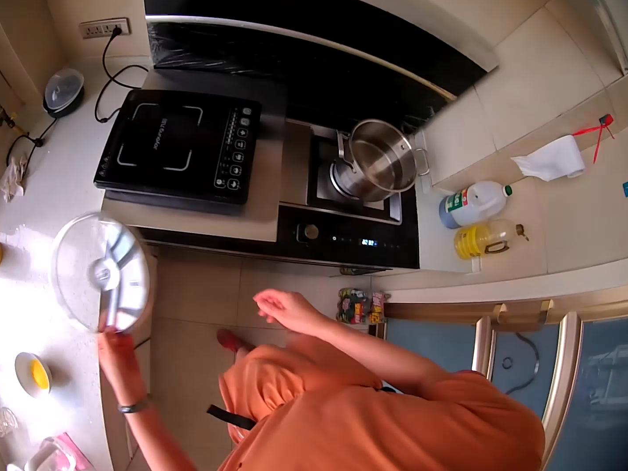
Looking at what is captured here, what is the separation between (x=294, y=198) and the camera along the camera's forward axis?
72.2 cm

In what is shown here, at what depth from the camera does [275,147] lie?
0.643 meters

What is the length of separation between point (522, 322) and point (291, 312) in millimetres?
868

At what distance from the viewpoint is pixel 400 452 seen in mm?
173

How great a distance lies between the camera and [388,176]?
0.774m

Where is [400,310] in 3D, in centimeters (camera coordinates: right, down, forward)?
(50.7, 43.0, 148.1)

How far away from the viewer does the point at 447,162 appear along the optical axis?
79.7 centimetres

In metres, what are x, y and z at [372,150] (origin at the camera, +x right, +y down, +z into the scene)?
(0.170, -0.239, 0.735)

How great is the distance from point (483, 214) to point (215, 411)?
3.051 feet

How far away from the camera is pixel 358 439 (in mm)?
208

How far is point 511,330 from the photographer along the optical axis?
2.476 ft

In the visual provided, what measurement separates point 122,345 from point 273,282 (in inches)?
45.16

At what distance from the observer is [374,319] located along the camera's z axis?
51.89 inches

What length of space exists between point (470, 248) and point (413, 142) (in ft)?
1.431

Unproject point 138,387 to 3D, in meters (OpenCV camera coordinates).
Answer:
(-0.275, 0.249, 0.318)

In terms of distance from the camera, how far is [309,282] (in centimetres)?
150.6

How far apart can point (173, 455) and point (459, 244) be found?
1.000 meters
